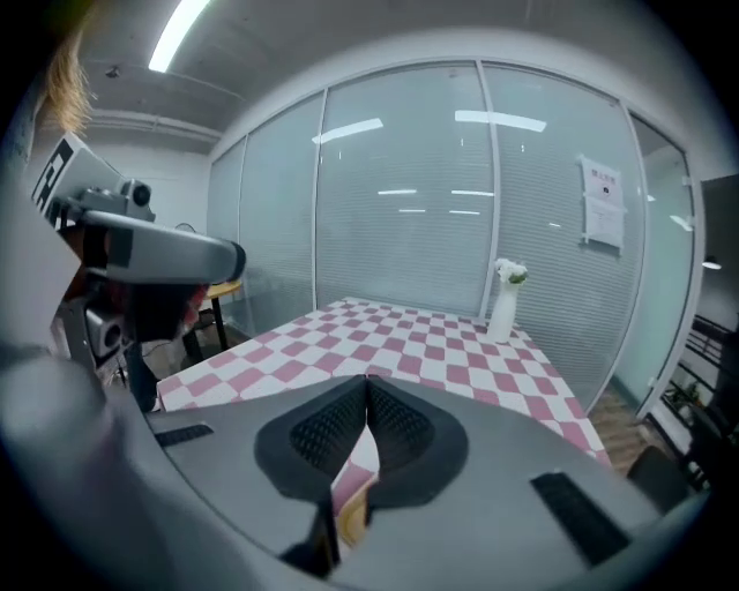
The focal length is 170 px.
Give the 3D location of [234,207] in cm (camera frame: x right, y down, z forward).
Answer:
(-146.3, -92.5, 150.8)

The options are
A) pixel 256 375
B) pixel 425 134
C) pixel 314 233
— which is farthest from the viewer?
pixel 314 233

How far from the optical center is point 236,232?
5.142 ft

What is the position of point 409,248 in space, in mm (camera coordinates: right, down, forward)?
(214, -232, 903)

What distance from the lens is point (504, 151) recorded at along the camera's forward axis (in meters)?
0.592

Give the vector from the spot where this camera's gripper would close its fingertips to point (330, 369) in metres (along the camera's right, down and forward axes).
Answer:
(-0.092, 0.149, 0.316)

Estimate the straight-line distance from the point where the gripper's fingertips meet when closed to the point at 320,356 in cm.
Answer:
41.9

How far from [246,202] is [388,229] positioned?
1512 mm

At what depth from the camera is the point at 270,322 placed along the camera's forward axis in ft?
5.191

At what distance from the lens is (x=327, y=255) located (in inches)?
44.33

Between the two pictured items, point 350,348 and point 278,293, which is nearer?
point 350,348

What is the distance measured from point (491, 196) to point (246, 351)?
1183 mm

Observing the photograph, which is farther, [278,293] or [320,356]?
[278,293]

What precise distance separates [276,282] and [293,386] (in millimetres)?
1266

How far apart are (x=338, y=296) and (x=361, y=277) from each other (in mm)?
221

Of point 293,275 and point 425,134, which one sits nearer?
point 425,134

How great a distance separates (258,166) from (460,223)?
70.13 inches

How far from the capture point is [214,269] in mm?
72

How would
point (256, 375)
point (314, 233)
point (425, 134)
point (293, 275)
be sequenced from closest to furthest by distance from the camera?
point (256, 375), point (425, 134), point (314, 233), point (293, 275)

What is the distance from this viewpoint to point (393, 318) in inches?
31.11

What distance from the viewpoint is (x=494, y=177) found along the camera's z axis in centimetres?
64.0

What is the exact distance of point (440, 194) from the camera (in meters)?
0.777

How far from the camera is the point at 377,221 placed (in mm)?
942

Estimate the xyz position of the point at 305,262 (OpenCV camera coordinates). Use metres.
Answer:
(-0.465, -0.214, 1.217)

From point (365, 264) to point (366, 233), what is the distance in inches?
7.22

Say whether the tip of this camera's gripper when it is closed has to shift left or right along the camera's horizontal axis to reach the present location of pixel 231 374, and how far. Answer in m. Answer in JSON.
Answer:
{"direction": "left", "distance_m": 0.342}

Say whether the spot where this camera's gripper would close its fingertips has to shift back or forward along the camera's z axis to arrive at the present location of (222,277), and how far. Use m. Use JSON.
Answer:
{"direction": "back", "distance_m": 0.030}
